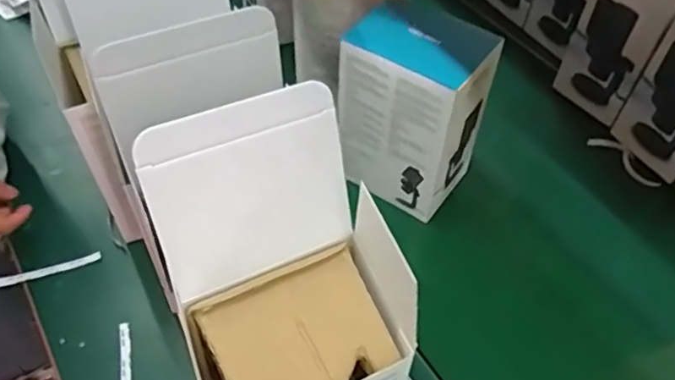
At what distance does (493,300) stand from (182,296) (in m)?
1.000

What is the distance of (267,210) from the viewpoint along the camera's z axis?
0.456 meters

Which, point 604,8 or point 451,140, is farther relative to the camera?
point 604,8

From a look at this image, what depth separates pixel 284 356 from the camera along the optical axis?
1.487 ft

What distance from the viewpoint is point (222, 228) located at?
44.9 cm

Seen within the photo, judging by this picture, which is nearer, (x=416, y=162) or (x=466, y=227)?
(x=416, y=162)

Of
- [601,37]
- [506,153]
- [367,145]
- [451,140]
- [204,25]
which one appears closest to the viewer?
[204,25]

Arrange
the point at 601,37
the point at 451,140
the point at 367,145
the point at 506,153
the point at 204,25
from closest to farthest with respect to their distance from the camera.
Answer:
the point at 204,25, the point at 451,140, the point at 367,145, the point at 601,37, the point at 506,153

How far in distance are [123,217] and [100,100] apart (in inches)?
11.99

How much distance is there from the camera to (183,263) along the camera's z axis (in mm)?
447

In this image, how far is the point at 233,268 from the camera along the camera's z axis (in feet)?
1.522

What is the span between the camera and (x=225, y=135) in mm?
416

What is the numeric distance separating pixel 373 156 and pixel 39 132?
1.684 feet

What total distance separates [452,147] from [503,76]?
0.441m

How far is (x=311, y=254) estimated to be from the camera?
1.605 ft

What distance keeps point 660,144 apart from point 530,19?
12.75 inches

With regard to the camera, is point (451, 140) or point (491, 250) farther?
point (491, 250)

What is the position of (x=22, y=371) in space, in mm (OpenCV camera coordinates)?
(-514, 295, 998)

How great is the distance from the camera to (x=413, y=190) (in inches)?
30.99

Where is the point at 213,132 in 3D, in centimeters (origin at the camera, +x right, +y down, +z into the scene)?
(-8.4, -3.9, 41.2)

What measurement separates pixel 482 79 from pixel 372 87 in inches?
4.80

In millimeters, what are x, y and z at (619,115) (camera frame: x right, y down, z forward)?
(407, -107, 890)

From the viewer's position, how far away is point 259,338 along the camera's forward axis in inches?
18.09
